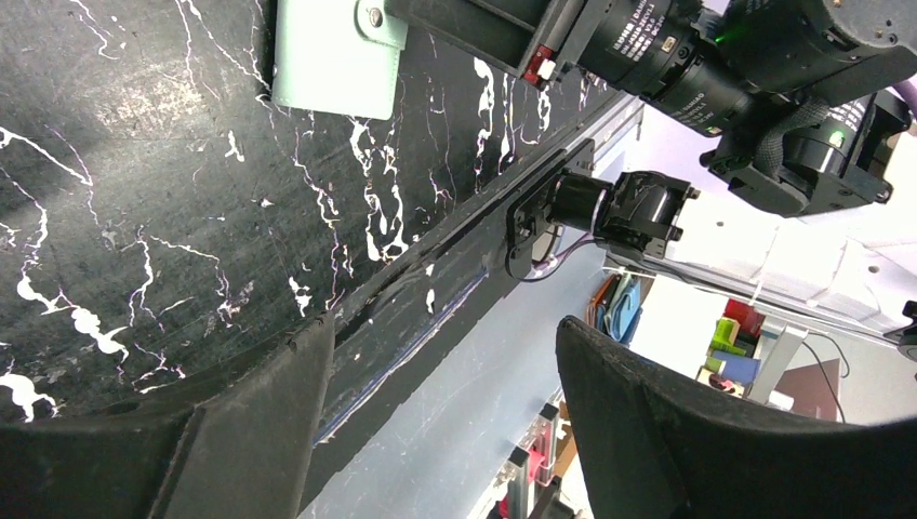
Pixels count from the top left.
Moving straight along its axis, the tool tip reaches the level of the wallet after 5.9 inches.
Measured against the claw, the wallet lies left.
